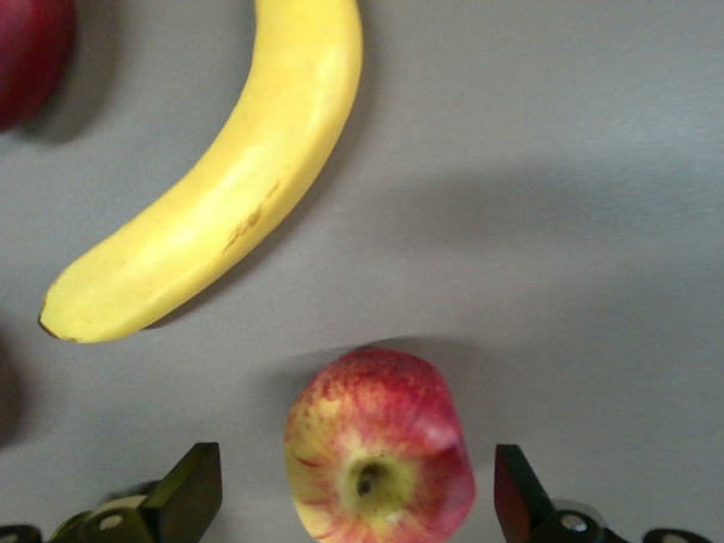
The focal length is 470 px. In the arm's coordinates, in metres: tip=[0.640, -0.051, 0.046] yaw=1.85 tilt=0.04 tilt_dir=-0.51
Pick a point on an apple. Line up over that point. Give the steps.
Apple: pixel (378, 454)
Going straight down, the gripper lands at: (357, 470)
Gap right in the image ≈ 0.009 m
Gap up in the image ≈ 0.012 m
Image right, in the arm's axes = (cos(yaw), sin(yaw)) = (cos(1.85), sin(1.85)) = (-0.276, 0.961)
Image up, in the arm's axes = (-sin(yaw), cos(yaw)) = (-0.961, -0.276)
Move = gap right × image right + gap up × image up = 0.009 × (-0.276, 0.961) + 0.012 × (-0.961, -0.276) = (-0.014, 0.005) m
Target = tip + move = (0.640, -0.051) + (-0.014, 0.005) = (0.626, -0.046) m
Length of the move = √((-0.014)² + 0.005²) = 0.015 m
Lined up already (within 0.02 m)? 0.015 < 0.02, so yes
